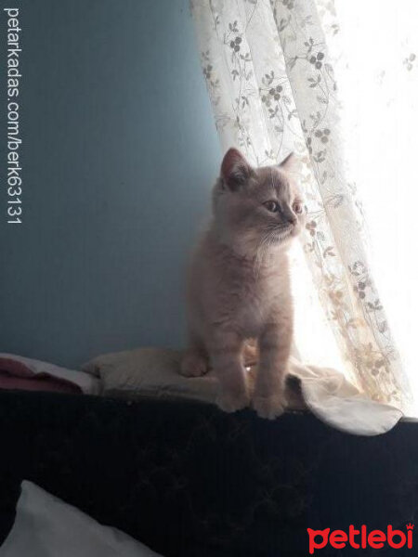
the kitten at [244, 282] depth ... 59.0 cm
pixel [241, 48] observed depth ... 65.0 cm
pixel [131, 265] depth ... 73.3 cm
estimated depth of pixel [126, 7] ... 71.5 cm
